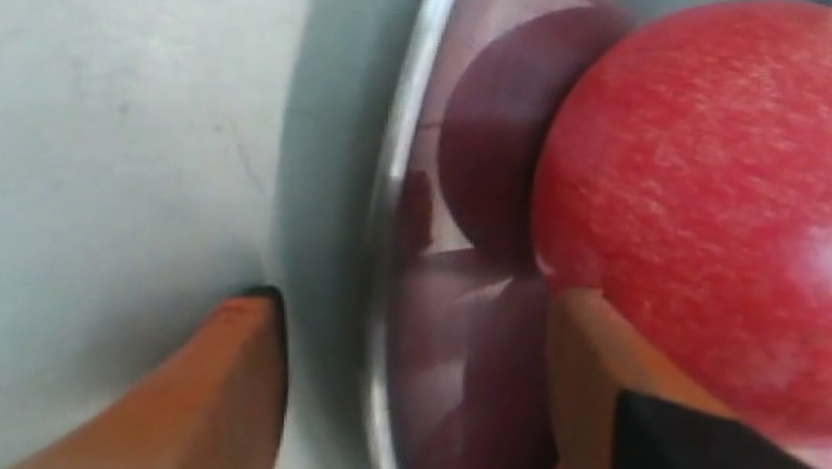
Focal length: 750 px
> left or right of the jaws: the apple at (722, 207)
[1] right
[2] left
1
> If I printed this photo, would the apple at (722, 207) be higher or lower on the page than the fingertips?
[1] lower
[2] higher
2
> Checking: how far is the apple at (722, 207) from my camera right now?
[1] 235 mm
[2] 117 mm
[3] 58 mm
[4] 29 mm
2
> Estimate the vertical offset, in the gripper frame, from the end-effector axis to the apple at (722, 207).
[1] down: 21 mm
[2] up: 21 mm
2
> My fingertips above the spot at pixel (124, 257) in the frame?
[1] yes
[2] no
2
